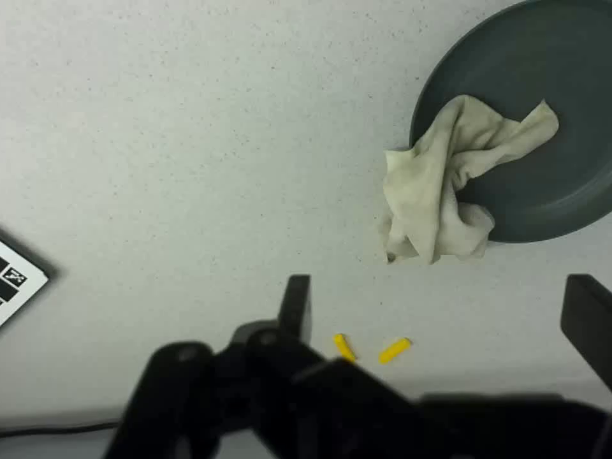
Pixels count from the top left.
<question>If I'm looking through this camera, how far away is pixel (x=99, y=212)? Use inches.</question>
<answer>I'd estimate 22.7 inches.</answer>
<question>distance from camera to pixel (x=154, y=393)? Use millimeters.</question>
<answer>98 millimeters, roughly.</answer>
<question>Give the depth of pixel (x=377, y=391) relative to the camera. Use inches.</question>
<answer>That's 3.5 inches.</answer>
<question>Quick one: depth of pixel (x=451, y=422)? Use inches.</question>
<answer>3.2 inches from the camera.</answer>
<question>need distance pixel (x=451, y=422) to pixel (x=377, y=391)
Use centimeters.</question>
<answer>Approximately 1.5 centimeters.</answer>
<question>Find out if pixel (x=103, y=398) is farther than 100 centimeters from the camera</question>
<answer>No</answer>
